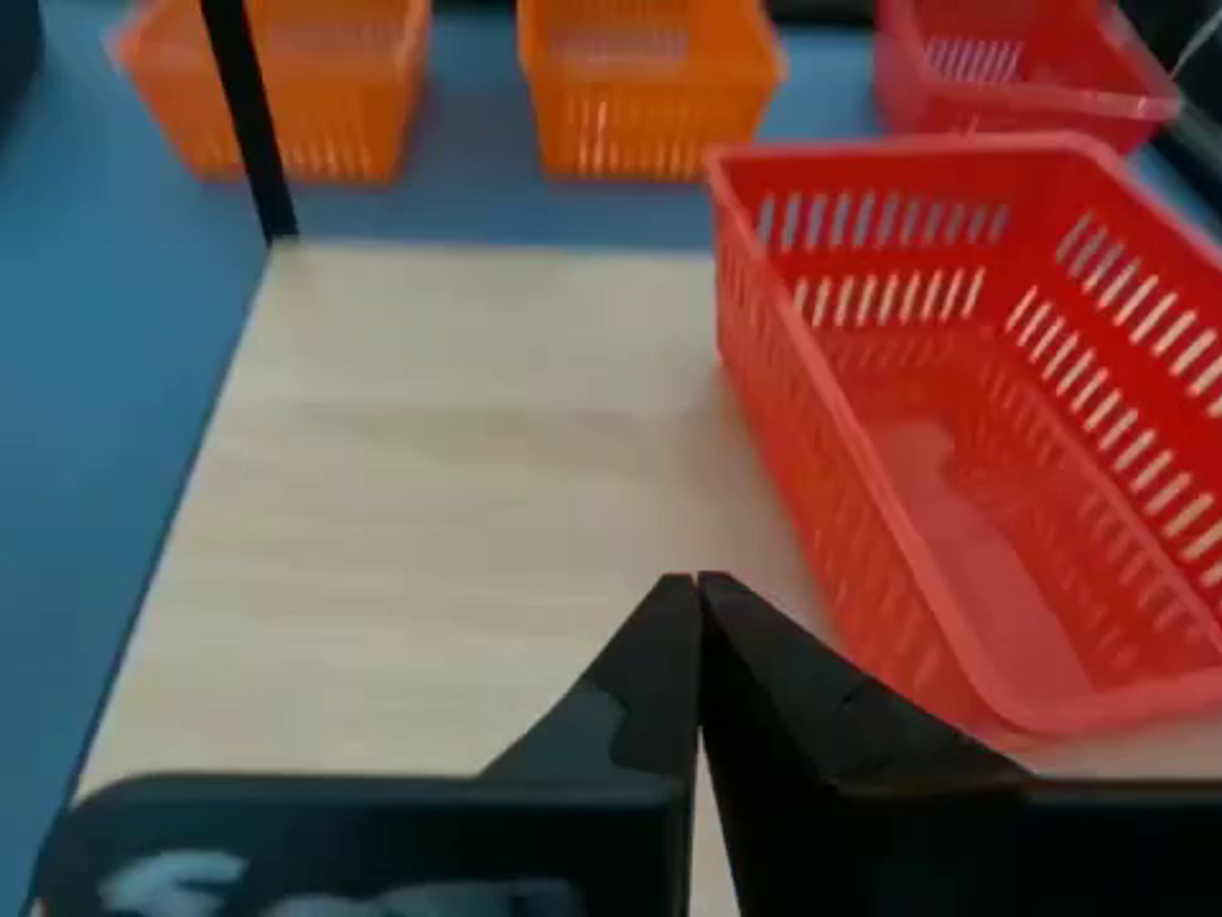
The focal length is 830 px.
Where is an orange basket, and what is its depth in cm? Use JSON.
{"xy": [655, 72], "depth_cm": 34.1}
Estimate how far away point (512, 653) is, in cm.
17.4
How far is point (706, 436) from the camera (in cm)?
22.1
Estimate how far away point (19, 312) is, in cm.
29.3
